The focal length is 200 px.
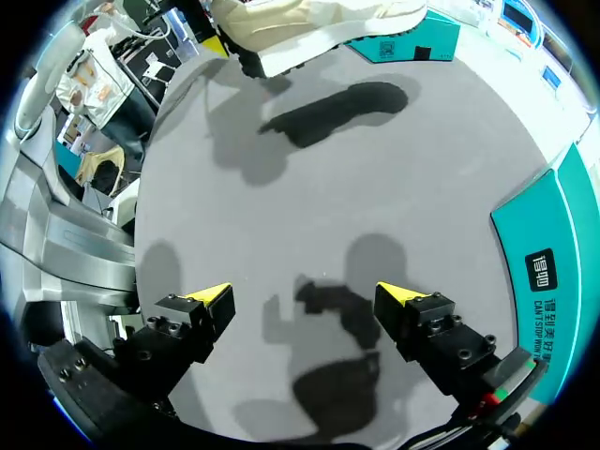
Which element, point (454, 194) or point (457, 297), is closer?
point (457, 297)

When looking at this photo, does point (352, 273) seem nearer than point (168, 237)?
Yes

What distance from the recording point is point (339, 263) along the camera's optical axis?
0.738ft

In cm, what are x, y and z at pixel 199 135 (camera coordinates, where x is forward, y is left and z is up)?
(35.2, 22.0, 16.8)

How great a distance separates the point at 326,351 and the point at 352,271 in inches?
4.01

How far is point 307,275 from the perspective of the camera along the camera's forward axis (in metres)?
0.227

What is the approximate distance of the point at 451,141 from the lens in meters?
0.248

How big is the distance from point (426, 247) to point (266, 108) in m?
0.353

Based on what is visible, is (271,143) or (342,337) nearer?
(342,337)

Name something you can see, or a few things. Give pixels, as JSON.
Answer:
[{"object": "shoebox wall", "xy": [547, 262]}, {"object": "shoe", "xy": [319, 24]}]

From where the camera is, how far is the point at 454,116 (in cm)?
26.2

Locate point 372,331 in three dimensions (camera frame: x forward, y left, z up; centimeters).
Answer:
(19.1, -7.9, -13.3)

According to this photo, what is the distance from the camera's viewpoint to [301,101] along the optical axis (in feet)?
1.070

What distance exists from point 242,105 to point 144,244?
0.343 meters

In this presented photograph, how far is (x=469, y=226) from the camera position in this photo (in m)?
0.204

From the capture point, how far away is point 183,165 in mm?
331

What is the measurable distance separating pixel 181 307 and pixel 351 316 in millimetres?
190

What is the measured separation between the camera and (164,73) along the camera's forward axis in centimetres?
116.8
